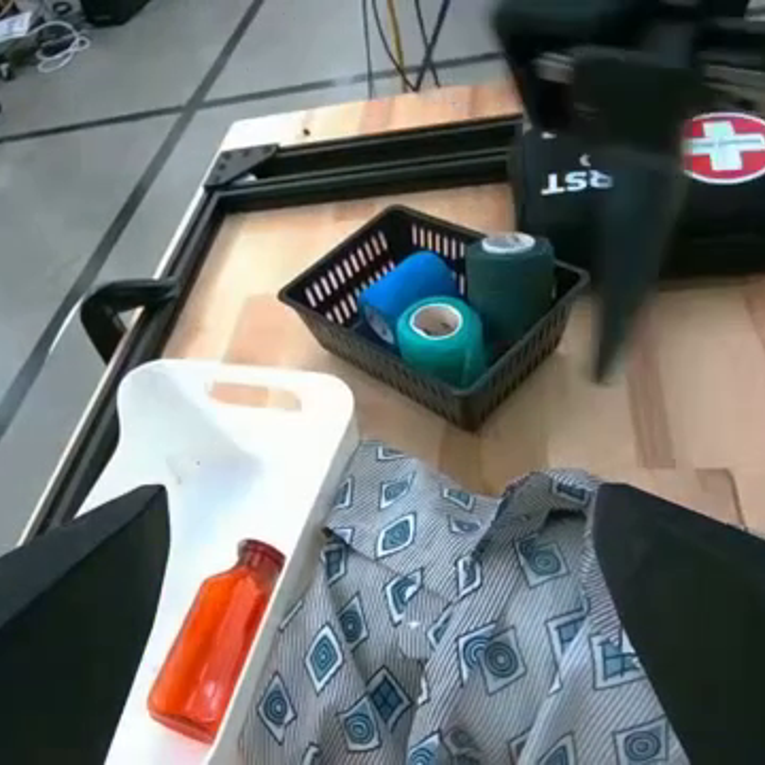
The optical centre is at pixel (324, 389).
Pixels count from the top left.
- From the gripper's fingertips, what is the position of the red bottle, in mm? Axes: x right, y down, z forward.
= (-59, 92, 193)
